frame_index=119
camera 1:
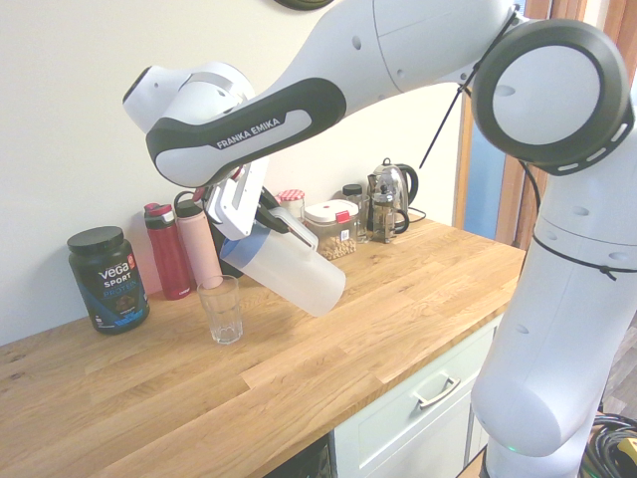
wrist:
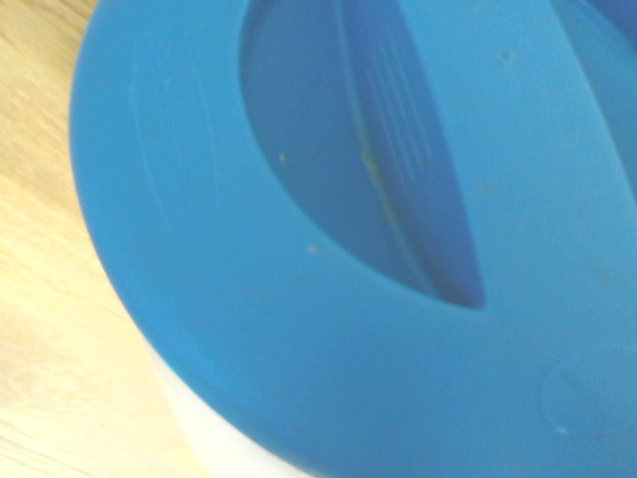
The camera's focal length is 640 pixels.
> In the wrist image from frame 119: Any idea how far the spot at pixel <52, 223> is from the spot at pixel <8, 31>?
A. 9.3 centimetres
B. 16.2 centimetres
A.
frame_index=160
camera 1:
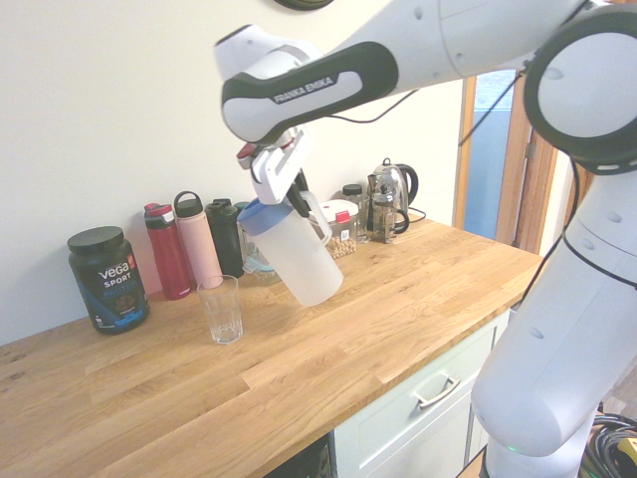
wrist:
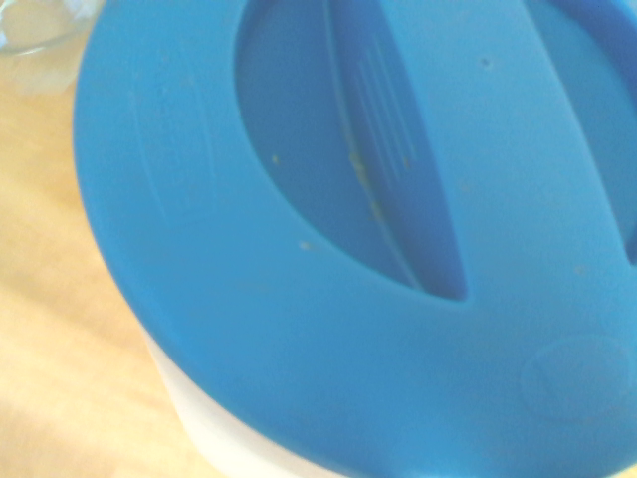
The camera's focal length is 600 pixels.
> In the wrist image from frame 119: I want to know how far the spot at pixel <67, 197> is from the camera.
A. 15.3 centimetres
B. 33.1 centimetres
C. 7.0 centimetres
B.
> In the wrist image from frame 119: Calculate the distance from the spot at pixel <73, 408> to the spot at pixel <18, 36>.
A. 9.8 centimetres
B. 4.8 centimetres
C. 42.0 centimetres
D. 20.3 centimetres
D.
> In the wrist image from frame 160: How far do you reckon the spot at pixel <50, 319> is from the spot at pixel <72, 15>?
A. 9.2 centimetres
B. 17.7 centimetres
B.
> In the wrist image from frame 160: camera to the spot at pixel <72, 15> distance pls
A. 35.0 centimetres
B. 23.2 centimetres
A.
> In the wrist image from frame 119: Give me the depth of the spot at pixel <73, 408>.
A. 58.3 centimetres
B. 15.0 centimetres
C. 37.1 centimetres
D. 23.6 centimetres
C.
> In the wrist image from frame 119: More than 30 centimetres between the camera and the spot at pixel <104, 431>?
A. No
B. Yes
B.
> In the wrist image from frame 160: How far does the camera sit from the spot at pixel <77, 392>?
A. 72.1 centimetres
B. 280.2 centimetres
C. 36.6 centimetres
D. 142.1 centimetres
C.
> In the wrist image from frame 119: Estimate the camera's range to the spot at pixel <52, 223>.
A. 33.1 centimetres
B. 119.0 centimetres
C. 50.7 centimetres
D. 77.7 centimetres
A.
